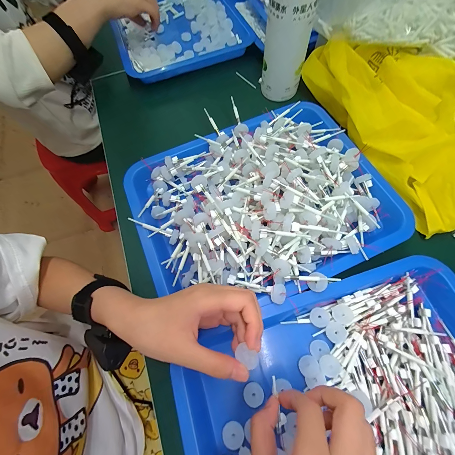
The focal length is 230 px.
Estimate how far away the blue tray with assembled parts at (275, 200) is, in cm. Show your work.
Opposite edges: (154, 286), (368, 161)
True span ~ 32.3 cm
Apparent span = sqrt((368 - 154)**2 + (286 - 161)**2) = 248 px
Depth = focal length * true span / apparent span = 230 * 32.3 / 248 = 30.0 cm
